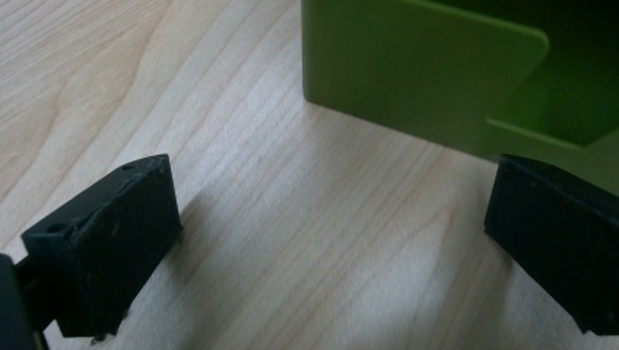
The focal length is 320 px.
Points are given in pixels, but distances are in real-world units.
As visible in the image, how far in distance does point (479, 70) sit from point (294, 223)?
0.064 m

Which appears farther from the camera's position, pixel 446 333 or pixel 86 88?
pixel 86 88

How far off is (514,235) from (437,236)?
2.2cm

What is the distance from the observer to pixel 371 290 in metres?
0.089

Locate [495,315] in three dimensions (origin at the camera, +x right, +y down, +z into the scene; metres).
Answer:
(0.051, 0.039, 0.087)

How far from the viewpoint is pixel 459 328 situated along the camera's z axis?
0.086 metres

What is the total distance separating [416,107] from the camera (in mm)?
96

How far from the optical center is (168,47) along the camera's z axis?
0.121m

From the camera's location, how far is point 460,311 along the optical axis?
0.087m

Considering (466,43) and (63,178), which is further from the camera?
(63,178)

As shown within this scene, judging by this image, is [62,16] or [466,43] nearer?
[466,43]

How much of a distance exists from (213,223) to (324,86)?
0.055 metres

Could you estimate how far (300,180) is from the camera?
101 millimetres

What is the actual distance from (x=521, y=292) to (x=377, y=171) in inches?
2.10

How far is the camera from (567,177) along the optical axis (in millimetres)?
70

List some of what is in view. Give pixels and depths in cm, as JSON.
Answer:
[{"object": "green box", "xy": [416, 66], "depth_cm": 7.5}]

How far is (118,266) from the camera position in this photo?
6.2 centimetres

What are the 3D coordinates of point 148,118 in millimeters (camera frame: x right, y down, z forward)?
(-56, -20, 109)
